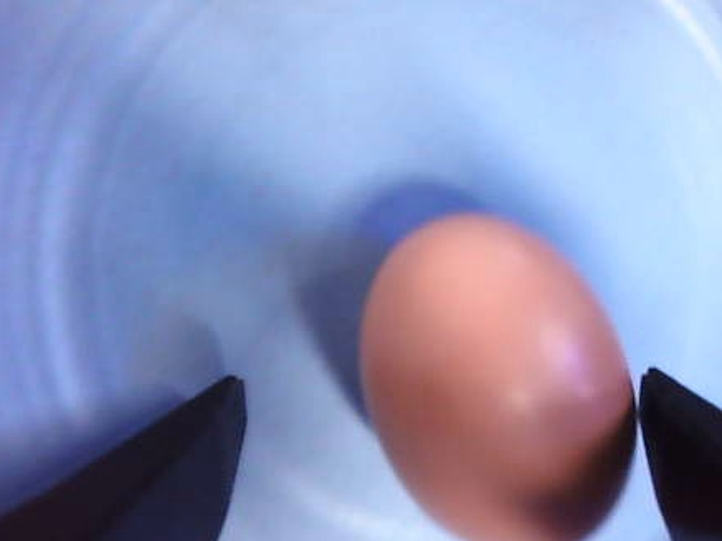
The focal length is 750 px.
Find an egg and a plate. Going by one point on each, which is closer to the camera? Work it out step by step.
Egg: pixel (501, 401), depth ≈ 11.4 cm
Plate: pixel (222, 50), depth ≈ 15.1 cm
Comparison: 11.4 < 15.1
Closer: egg
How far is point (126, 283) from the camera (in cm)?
14.3
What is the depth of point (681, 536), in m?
0.109
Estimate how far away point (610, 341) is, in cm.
12.8
